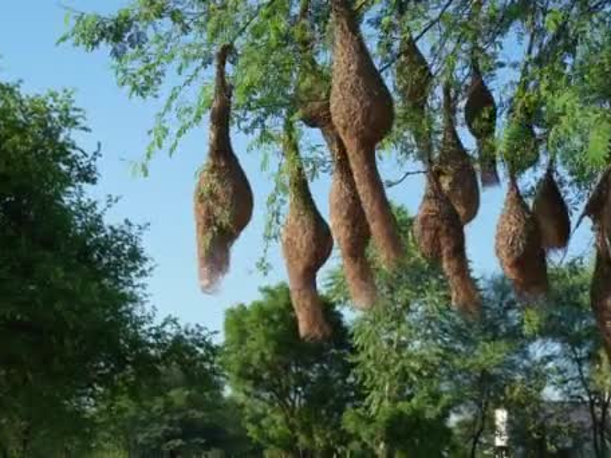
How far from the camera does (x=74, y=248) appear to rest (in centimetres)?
2407

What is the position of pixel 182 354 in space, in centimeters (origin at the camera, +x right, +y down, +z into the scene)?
(-255, 260, 2595)

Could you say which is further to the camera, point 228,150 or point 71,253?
point 71,253

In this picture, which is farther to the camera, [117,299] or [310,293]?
[117,299]

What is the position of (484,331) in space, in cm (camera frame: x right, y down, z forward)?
(625, 358, 4344)

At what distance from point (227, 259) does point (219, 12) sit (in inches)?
107

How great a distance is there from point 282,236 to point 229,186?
305mm

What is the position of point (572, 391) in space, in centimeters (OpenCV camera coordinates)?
(1034, 630, 4798)

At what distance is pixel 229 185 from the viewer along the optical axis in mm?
5012

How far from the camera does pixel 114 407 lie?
2700 centimetres

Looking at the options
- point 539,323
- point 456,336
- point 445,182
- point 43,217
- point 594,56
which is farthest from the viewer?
point 456,336

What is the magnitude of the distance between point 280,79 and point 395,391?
33.7 meters

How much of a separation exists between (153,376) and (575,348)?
2414 centimetres

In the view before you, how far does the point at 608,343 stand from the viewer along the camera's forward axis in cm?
529

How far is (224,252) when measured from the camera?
16.6ft

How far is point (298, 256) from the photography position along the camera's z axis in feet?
16.2

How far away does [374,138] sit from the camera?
15.1 ft

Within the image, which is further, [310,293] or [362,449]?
[362,449]

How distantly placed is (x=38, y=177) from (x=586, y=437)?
33858mm

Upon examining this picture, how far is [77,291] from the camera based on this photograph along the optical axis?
73.2ft

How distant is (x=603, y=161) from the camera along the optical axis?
5.59 meters

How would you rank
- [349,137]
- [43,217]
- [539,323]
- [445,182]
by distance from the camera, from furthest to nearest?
[43,217] > [539,323] > [445,182] > [349,137]

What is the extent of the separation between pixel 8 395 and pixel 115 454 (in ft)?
56.5
